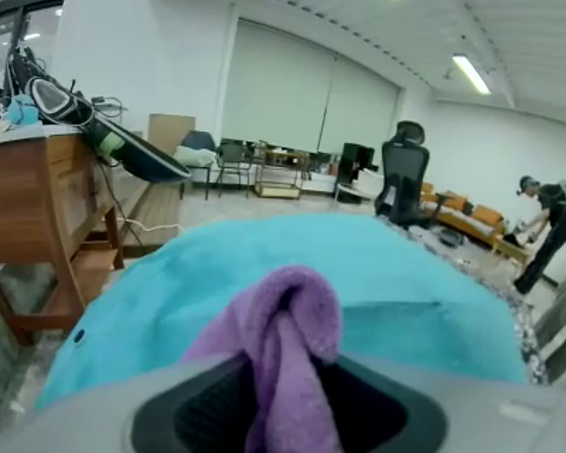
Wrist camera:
> depth check: point (278, 104) beyond point (143, 200)? Format: JSON
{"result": true}
> Quick one: depth of point (232, 62) (metres)? Format: JSON
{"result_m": 2.63}
> Which one's further back, point (436, 159) or point (162, 78)? Format: JSON
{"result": "point (436, 159)"}
> I'd like to know how much farther point (153, 78) is than point (430, 221) from where the camera is. Report lengths in metres. Format: JSON
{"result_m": 0.53}
> Distance, point (430, 221) to point (232, 62) (metres)? Format: JSON
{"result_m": 3.18}
